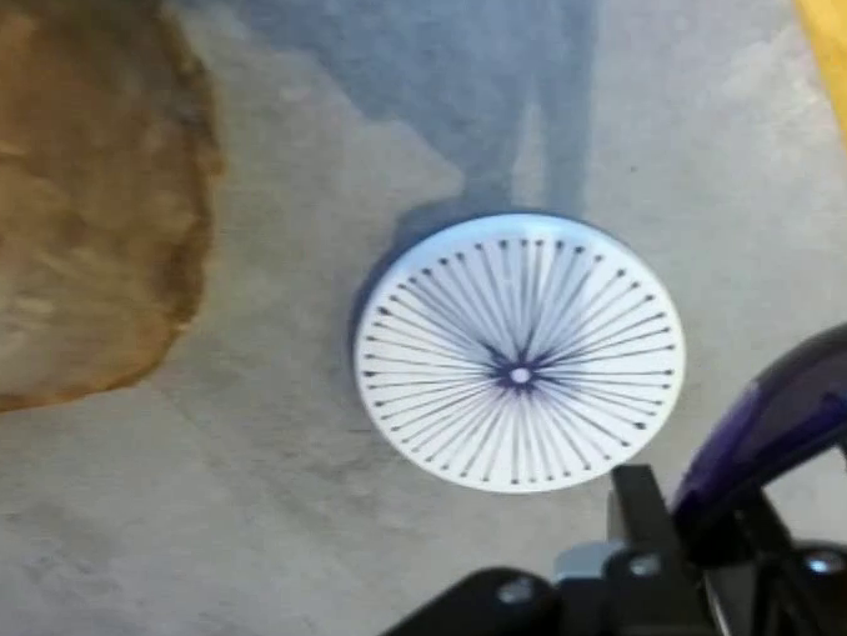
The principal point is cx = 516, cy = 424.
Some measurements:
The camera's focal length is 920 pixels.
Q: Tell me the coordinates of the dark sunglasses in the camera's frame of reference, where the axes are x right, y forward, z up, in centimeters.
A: 4.5, 13.1, 0.4
